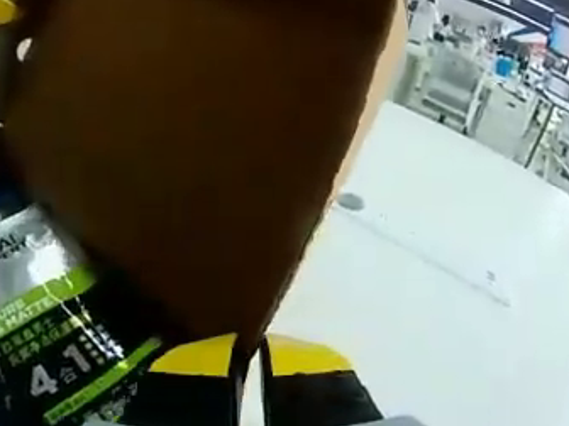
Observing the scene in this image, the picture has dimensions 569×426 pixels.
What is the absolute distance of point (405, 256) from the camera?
389mm

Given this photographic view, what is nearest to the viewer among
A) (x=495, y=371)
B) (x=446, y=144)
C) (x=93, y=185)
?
(x=93, y=185)

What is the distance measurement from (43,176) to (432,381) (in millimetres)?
344

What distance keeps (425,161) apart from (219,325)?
58.5 centimetres

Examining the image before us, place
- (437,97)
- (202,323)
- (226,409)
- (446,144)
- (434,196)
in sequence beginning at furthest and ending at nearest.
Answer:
1. (437,97)
2. (446,144)
3. (434,196)
4. (202,323)
5. (226,409)

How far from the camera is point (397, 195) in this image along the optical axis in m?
0.498

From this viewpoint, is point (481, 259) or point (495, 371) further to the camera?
point (481, 259)

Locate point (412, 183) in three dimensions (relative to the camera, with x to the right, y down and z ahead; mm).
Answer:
(205, -44, 545)

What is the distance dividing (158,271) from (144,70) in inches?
4.10

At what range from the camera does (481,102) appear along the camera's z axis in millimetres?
2496

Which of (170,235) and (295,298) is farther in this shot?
(295,298)

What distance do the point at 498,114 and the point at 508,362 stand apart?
2.744 m

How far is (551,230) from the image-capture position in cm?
54.2

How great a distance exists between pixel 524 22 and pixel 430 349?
7.031 m

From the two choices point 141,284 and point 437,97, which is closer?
point 141,284

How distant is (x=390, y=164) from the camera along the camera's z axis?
1.910ft

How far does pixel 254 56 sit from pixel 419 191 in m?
0.445

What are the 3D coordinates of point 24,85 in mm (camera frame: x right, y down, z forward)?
(-212, -102, 221)

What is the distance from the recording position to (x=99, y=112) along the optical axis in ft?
0.591

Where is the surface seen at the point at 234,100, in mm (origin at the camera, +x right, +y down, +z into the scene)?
(-21, -47, 143)

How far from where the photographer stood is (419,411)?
23.4 cm

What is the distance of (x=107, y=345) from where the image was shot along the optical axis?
149 millimetres

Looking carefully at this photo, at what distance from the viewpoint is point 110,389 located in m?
0.135
